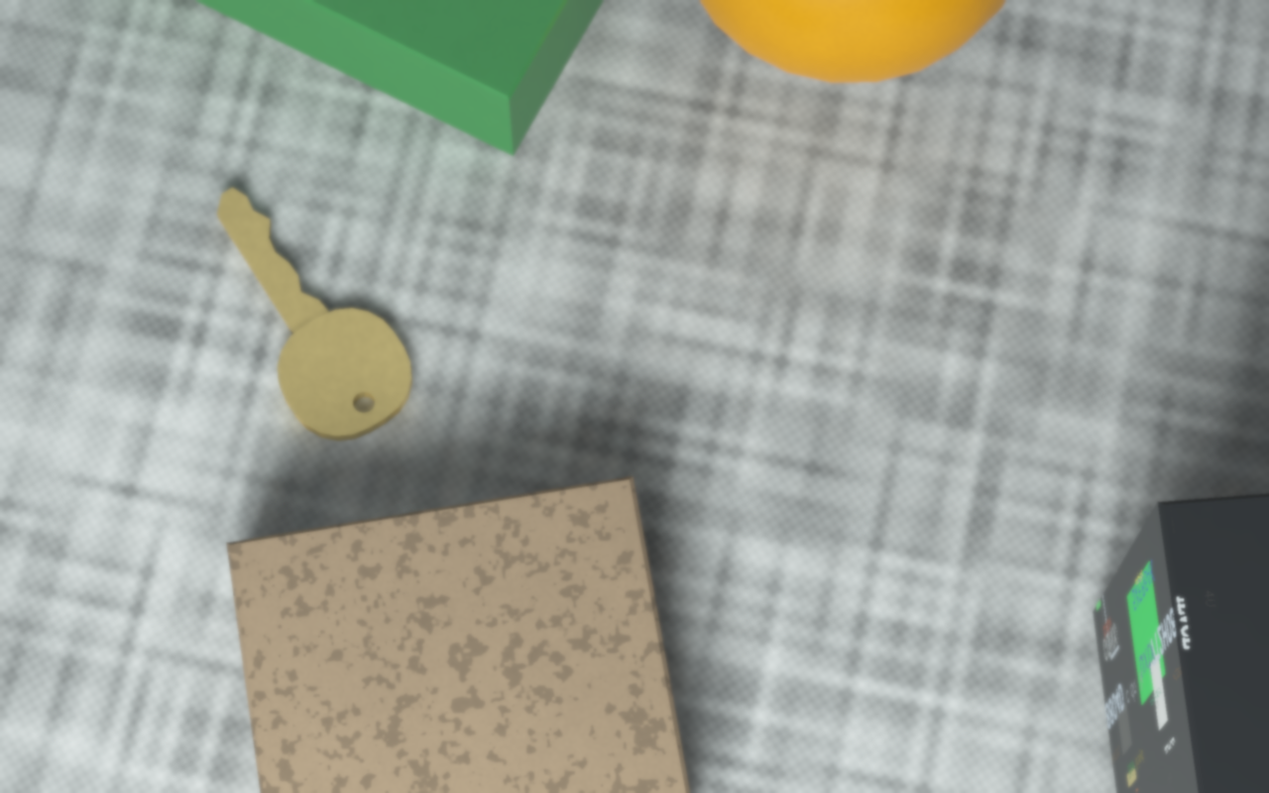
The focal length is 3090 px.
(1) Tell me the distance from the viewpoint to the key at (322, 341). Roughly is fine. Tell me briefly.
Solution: About 56 cm.
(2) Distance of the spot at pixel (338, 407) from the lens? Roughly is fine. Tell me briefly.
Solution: Depth: 56 cm.
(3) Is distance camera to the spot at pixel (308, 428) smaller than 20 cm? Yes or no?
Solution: no
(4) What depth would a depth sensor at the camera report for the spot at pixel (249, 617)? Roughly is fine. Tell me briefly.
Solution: 53 cm.
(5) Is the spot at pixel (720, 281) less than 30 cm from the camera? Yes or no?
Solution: no
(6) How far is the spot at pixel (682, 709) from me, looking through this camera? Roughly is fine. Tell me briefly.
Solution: Close to 55 cm.
